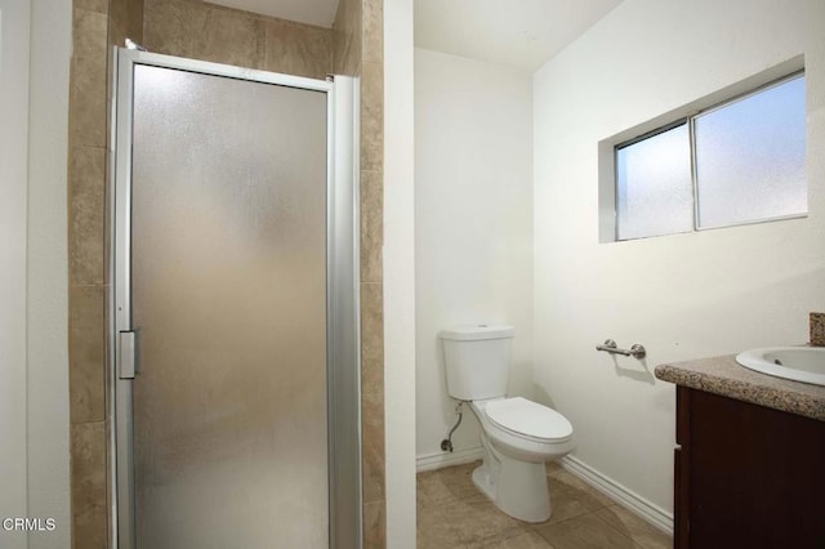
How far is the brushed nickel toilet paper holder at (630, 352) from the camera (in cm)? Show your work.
Opposite edges: (596, 346), (646, 354)
Real size ≈ 25.5 cm
Size in the image = √((646 - 596)² + (354 - 346)²) = 51 px
Focal length ≈ 330 px
Depth = focal length · real size / size in the image = 330 · 25.5 / 51 = 165.0 cm
